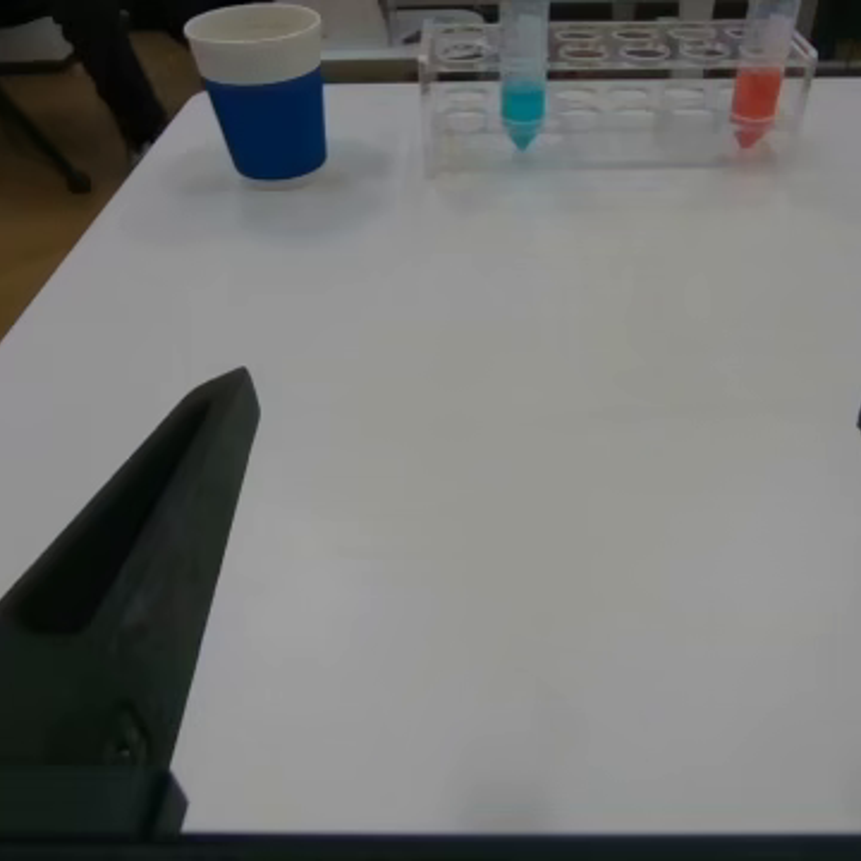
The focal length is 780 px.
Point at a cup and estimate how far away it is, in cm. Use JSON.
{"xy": [254, 44], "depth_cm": 42.4}
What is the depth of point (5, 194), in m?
2.08
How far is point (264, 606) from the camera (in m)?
0.27
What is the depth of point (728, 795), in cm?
22.1
